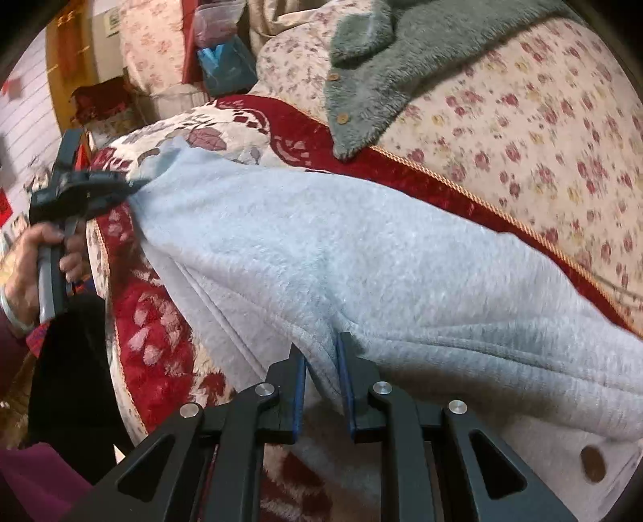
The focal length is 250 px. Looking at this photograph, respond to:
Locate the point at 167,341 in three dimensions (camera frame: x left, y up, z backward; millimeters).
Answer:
(127, -55, -175)

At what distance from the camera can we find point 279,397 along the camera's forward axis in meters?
0.076

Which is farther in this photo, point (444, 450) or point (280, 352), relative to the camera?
point (280, 352)

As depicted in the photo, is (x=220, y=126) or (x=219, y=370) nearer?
(x=219, y=370)

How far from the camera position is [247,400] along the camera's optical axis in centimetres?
7.1

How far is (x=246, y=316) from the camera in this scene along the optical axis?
14.4cm

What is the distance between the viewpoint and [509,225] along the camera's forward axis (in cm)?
28.1

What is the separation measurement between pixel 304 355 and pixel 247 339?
1.89 inches

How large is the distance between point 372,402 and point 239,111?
61.6 centimetres

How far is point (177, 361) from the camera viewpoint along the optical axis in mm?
165

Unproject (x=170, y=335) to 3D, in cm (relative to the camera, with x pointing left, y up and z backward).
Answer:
(12.5, -5.0, -17.8)

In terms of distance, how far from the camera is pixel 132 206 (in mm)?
246

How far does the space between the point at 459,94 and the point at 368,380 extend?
47.3 centimetres

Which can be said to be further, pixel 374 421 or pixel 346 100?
pixel 346 100

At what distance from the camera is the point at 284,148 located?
464 millimetres

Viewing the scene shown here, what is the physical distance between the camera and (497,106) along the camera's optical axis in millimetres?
251

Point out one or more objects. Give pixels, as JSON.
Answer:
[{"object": "floral bedspread", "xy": [543, 121]}, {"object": "pale grey fleece pants", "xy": [362, 257]}]

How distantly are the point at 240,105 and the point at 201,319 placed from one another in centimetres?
57.7
